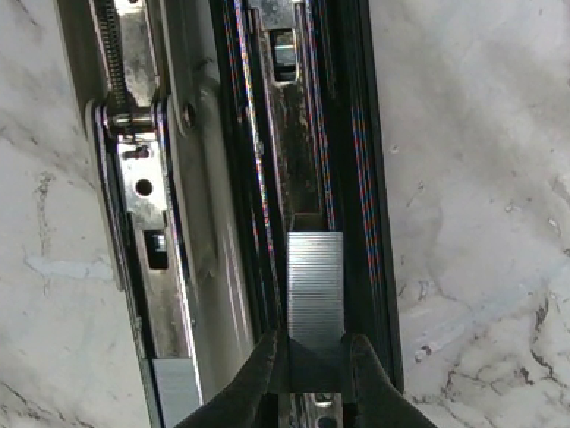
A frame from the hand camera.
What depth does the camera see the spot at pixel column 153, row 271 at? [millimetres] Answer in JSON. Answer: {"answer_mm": 158}
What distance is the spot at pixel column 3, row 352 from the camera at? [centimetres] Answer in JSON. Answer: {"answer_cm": 20.8}
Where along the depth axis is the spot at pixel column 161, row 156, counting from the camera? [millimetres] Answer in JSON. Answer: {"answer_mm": 149}
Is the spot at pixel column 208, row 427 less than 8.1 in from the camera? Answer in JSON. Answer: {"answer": true}
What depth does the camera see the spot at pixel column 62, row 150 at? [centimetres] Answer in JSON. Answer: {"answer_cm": 18.3}
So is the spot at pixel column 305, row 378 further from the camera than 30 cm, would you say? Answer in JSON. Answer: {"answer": false}
